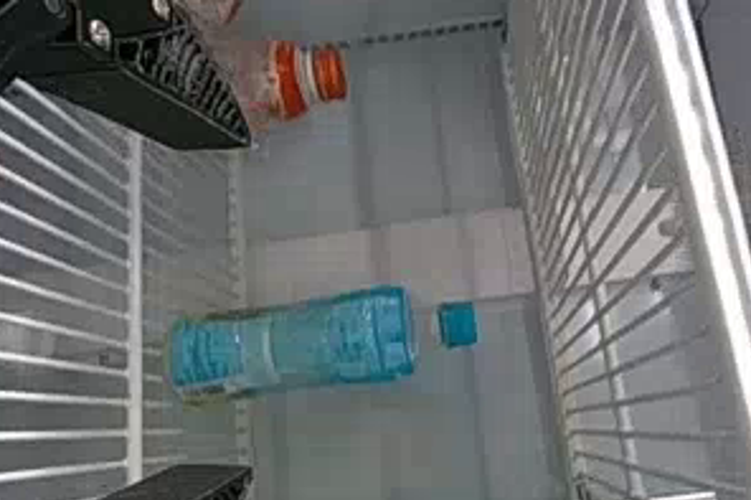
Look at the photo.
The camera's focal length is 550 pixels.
Width across the blue bottle at (298, 343), please. [millimeters] Digits only.
56

Estimate the physical length of the blue bottle at (298, 343) from the picture. [millimeters] Digits only.
160

I'd like the distance from the camera to the blue bottle at (298, 343). [millimeters] Digits only.
358

